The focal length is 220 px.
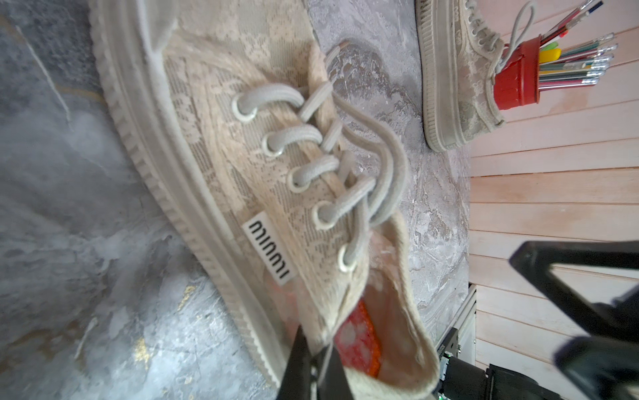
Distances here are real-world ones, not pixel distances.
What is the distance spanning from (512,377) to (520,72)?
42.6cm

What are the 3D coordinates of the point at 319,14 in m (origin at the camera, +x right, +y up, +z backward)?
(0.005, 0.140, -0.175)

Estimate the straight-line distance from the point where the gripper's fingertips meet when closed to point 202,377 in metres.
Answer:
0.076

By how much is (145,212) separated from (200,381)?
9.0 cm

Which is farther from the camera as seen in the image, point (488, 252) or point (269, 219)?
point (488, 252)

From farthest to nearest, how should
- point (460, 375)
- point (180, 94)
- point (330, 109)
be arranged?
point (460, 375), point (330, 109), point (180, 94)

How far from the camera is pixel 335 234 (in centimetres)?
8.8

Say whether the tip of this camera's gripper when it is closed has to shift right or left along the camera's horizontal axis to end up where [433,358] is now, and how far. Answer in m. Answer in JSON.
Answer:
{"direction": "right", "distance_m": 0.056}

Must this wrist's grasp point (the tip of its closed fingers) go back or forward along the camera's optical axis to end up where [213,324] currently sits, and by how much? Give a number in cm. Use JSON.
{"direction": "forward", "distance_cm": 3.0}

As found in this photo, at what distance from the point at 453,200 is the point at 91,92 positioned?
20.05 inches

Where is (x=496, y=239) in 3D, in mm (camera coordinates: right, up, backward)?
(473, -83, -577)

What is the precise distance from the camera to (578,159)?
1.547 feet

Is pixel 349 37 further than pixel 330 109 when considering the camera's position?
Yes

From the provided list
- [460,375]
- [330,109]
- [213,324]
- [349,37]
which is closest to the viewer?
[330,109]

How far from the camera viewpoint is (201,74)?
0.279 ft

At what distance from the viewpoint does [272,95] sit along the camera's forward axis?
0.303ft

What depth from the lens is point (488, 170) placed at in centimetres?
57.6

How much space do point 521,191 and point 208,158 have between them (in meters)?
0.703

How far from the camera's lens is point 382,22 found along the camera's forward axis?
240 millimetres

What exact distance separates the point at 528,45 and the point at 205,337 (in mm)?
519

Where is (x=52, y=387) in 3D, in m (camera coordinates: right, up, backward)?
(-0.099, -0.064, -0.084)

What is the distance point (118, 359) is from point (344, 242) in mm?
110

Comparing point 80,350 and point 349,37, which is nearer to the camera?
point 80,350

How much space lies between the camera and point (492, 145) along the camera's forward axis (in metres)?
0.565

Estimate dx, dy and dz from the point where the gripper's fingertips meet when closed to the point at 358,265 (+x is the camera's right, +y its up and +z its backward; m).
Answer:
(0.018, 0.028, 0.006)

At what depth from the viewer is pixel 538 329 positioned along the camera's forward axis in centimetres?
53.8

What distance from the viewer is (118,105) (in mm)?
85
